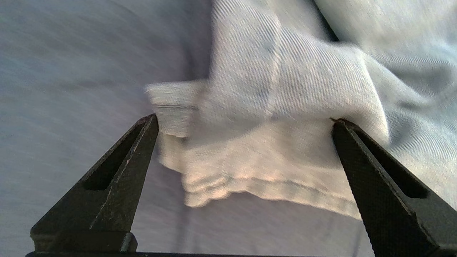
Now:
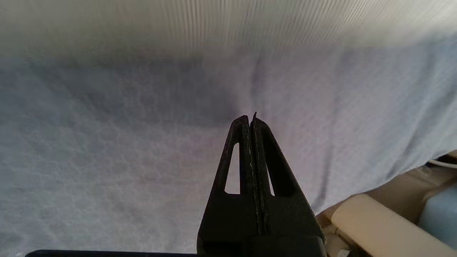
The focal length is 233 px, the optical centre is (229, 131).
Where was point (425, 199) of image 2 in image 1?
out of view
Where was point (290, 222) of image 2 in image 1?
on the gripper
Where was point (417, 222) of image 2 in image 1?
out of view
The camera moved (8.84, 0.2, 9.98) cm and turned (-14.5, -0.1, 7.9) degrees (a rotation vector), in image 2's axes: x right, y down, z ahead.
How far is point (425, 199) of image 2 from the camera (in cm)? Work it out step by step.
In image 1: out of view, so can't triangulate
Depth by eye ≈ 96.9 cm
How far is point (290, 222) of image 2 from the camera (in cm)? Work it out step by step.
In image 1: it moves with the camera, so can't triangulate
Depth by eye ≈ 7.3 cm
